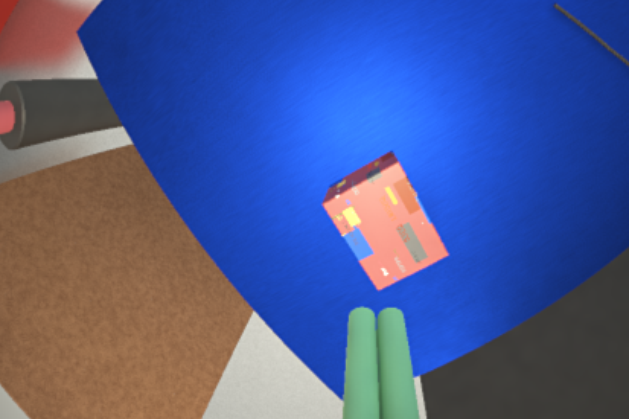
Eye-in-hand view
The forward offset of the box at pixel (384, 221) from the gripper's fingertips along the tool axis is 9.8 centimetres.
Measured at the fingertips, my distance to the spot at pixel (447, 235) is 16.7 centimetres.
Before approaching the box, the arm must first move 0.9 centimetres to the right and 1.1 centimetres up.
